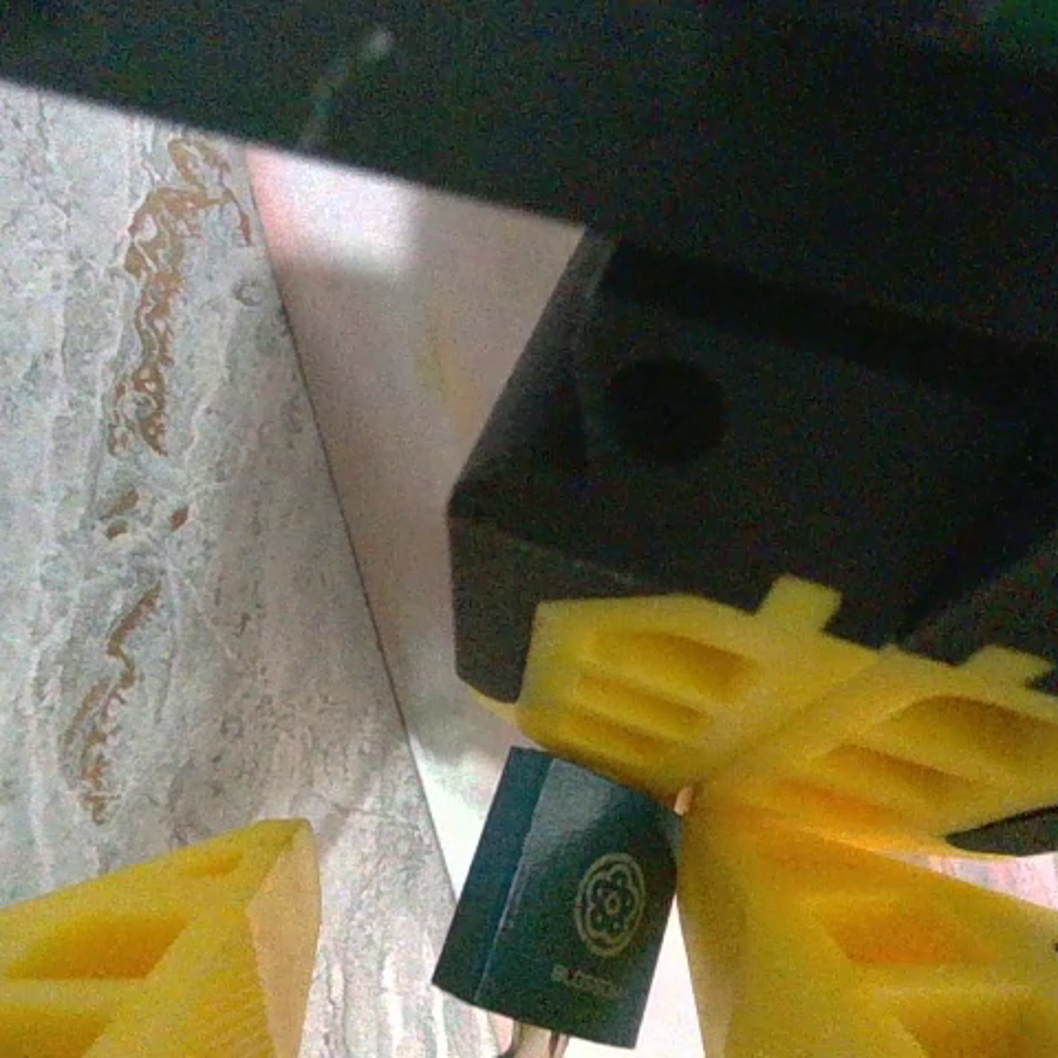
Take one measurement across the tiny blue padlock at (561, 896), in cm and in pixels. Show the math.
True size ~ 2.2 cm
Endpoints: (470, 867), (665, 931)
Apparent size = sqrt((665 - 470)**2 + (931 - 867)**2) = 205 px
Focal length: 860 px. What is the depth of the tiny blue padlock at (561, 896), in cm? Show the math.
Depth = focal length * true size / apparent size = 860 * 2.2 / 205 = 9.2 cm
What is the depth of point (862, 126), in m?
0.028
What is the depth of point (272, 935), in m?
0.076
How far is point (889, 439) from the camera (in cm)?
3.7
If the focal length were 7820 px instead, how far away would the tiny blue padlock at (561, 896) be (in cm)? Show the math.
Depth = focal length * true size / apparent size = 7820 * 2.2 / 205 = 83.9 cm
